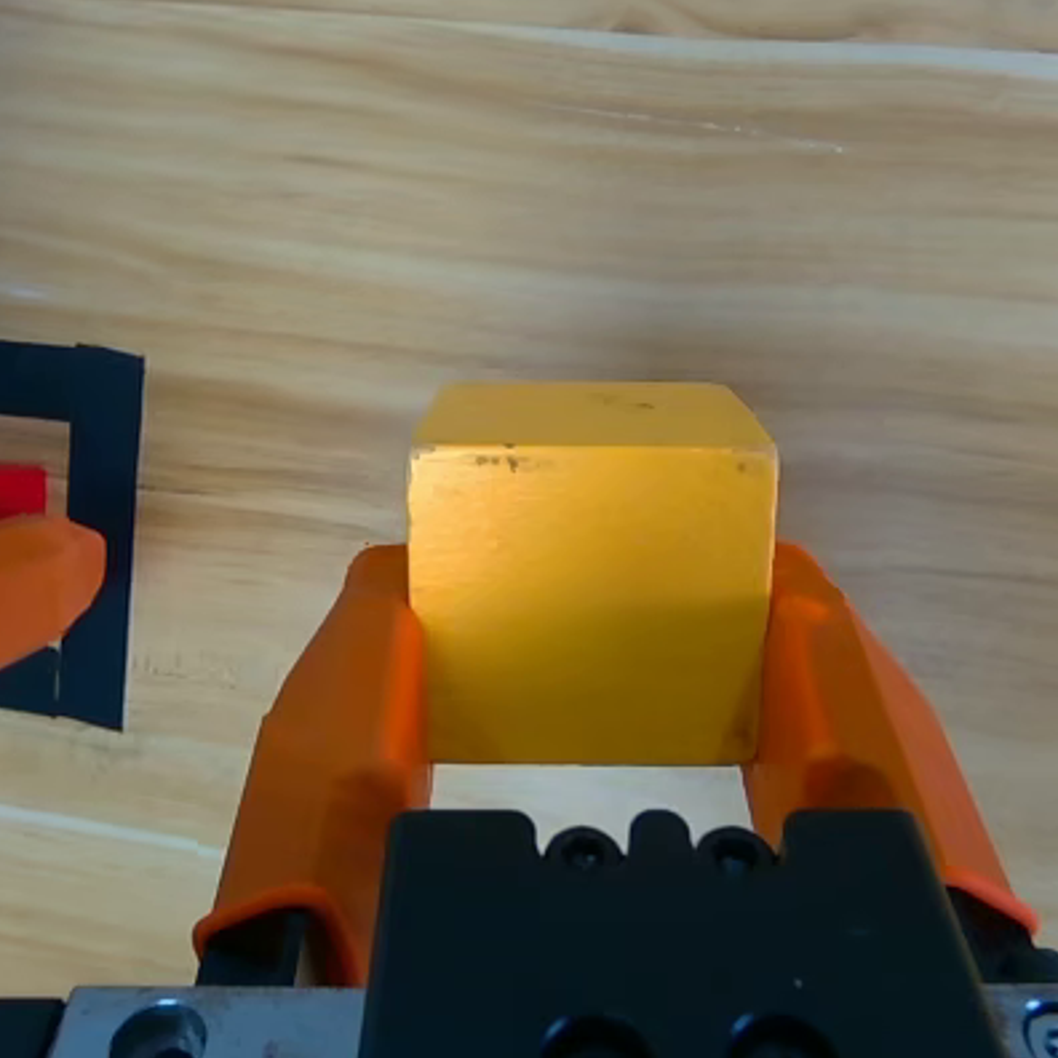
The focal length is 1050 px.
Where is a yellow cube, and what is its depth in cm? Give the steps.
Location: (589, 516)
Edge pixels: (410, 573), (770, 573)
Size in the image = 770 - 410 = 360 px
True size ≈ 4.3 cm
Depth = focal length * true size / size in the image = 1050 * 4.3 / 360 = 12.5 cm
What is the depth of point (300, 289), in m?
0.262
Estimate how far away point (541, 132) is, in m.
0.248
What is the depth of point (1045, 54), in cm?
22.9
